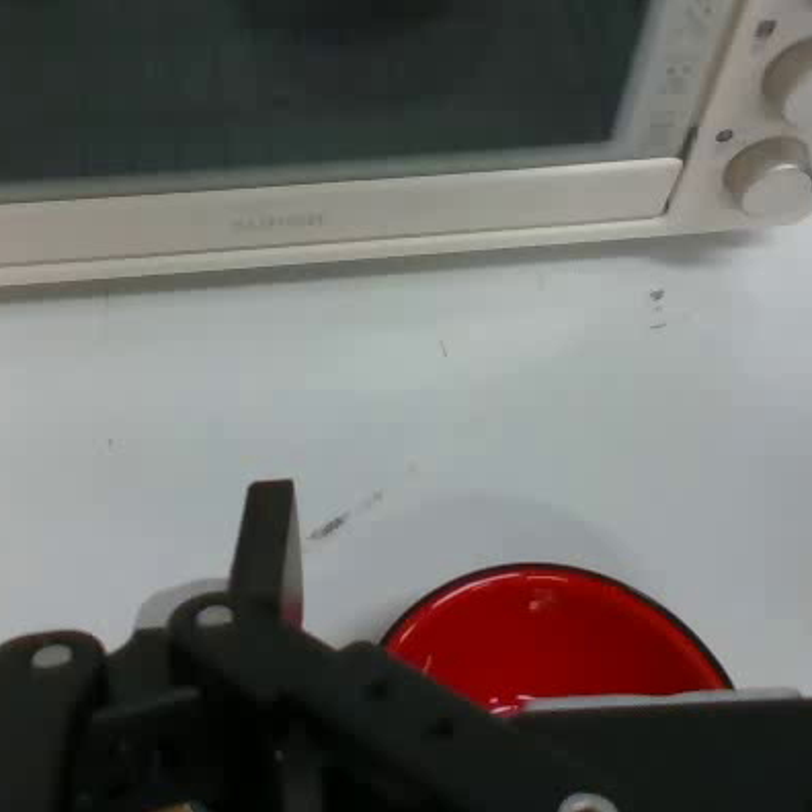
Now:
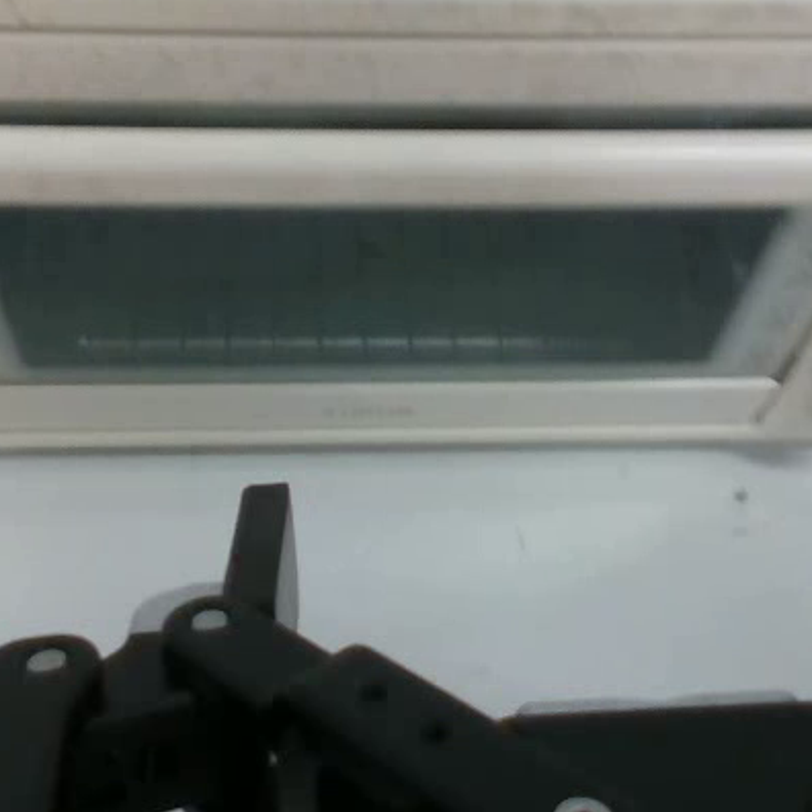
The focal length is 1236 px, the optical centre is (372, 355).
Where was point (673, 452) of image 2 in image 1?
[588, 259]
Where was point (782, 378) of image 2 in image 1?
[684, 154]
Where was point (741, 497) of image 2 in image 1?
[657, 294]
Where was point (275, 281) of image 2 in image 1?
[168, 63]
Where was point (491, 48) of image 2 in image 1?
out of view
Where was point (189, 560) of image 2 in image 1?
[109, 391]
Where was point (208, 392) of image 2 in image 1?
[113, 209]
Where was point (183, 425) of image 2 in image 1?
[92, 253]
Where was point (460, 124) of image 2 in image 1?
out of view
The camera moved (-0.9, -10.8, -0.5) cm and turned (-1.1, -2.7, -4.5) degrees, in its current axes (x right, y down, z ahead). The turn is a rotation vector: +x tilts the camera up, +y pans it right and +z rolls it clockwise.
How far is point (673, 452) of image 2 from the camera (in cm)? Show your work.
Match in image 1: (588, 259)
Lens distortion: small
With the camera's turn undone = (588, 259) rotated by (1.1, 2.7, 4.5) degrees = (657, 254)
Disparity in y = 254 - 452 = -198 px
Pixels from centre = 254 - 355 = -101 px
Depth = (focal length * move down - pixels from centre * move ahead) / disparity = (1236 * (-10.8) - (-101) * (-0.5)) / (-198) = (-13348.8 - 50.5) / (-198) = -13399.3 / (-198) = 67.7 cm
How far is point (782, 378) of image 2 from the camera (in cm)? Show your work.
Match in image 1: (684, 154)
Lens distortion: small
With the camera's turn undone = (684, 154) rotated by (1.1, 2.7, 4.5) degrees = (764, 155)
Disparity in y = 155 - 378 = -223 px
Pixels from centre = 155 - 355 = -200 px
Depth = (focal length * move down - pixels from centre * move ahead) / disparity = (1236 * (-10.8) - (-200) * (-0.5)) / (-223) = (-13348.8 - 100) / (-223) = -13448.8 / (-223) = 60.3 cm
